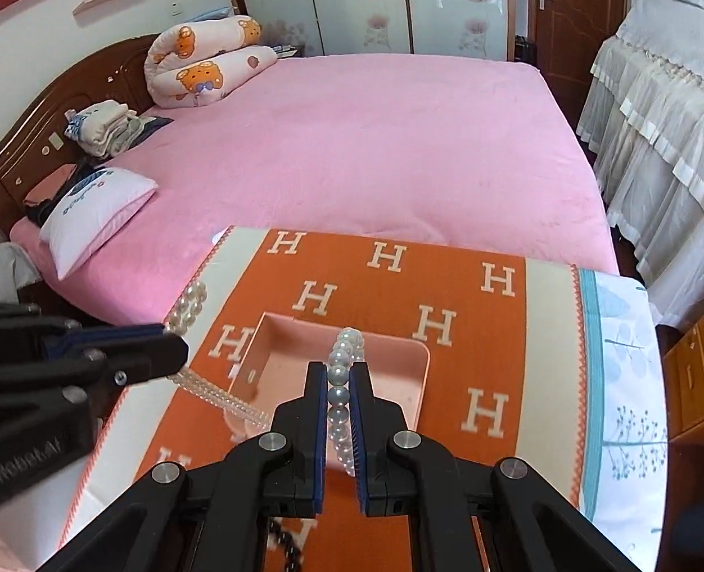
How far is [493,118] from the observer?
0.955 metres

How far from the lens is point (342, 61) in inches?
61.17

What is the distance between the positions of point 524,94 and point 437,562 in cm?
148.3

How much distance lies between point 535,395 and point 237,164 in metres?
0.944

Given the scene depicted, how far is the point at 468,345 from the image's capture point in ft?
1.172

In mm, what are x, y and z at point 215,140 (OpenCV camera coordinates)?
(-480, -523, 1086)

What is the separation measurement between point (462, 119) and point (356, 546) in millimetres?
1100

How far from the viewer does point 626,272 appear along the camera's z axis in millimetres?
1127

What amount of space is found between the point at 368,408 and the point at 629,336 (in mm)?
418

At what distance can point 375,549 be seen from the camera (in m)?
0.237

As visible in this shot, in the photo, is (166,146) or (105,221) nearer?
(105,221)

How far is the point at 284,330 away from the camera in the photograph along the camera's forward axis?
0.362 m

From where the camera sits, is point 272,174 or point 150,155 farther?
point 150,155

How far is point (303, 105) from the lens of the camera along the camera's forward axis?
1.177 m

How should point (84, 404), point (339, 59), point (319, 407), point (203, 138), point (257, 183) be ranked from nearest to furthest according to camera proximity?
point (84, 404) → point (319, 407) → point (257, 183) → point (203, 138) → point (339, 59)

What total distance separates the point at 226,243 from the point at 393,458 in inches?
19.44

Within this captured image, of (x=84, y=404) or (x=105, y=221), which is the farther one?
(x=105, y=221)

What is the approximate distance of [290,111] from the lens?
3.757 feet

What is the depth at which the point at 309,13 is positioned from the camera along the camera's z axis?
6.598 ft

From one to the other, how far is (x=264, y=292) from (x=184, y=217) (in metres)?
0.510

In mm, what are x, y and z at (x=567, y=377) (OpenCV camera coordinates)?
(235, 97, 312)

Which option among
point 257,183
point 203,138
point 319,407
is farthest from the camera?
point 203,138

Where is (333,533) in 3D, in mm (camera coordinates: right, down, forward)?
(-14, 221, 251)
